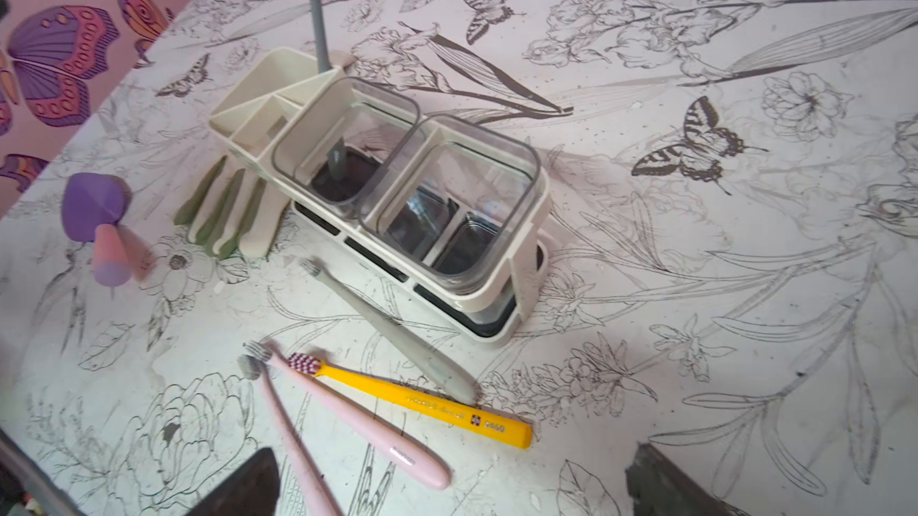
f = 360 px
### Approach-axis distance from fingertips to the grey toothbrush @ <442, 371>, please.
I'd say 12.7 centimetres.

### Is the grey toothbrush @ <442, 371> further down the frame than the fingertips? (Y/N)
N.

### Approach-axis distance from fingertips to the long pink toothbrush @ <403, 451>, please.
I'd say 9.5 centimetres.

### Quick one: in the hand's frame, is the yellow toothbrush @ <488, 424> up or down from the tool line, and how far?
The up/down move of the end effector in its own frame that lines it up with the yellow toothbrush @ <488, 424> is 9.6 centimetres down.

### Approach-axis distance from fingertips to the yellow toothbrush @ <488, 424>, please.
I'd say 9.7 centimetres.

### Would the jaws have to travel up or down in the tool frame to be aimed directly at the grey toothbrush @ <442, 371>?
For pointing at the grey toothbrush @ <442, 371>, the required vertical shift in gripper coordinates is down.

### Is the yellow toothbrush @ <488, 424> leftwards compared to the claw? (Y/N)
N.

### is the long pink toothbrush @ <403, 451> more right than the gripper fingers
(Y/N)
N.

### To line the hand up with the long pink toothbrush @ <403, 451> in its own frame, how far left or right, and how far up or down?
It's 3.3 centimetres to the left and 11.6 centimetres down.

